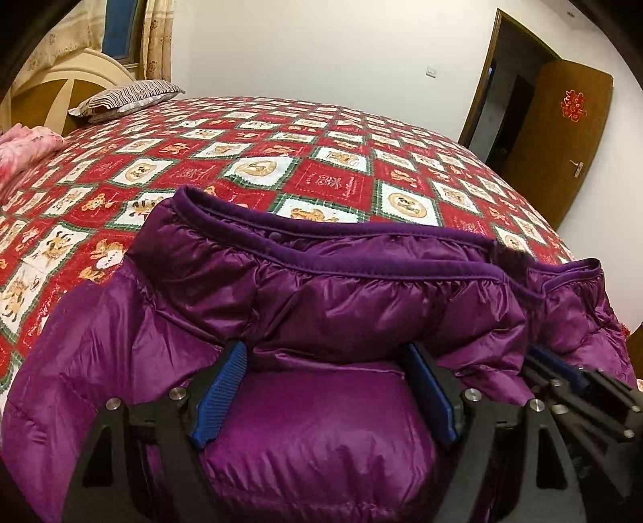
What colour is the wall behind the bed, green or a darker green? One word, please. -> White
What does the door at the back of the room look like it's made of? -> The door looks like it's made of brown wood.
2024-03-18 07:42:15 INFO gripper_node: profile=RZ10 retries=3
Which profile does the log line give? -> The log line gives the profile as RZ10.
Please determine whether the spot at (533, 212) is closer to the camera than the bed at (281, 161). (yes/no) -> No
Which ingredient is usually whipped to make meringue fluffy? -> Egg whites
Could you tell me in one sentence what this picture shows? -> Black grippers with blue pads hold a shiny purple quilted garment in front of a bed with a red patterned cover, with an open brown door in the background.
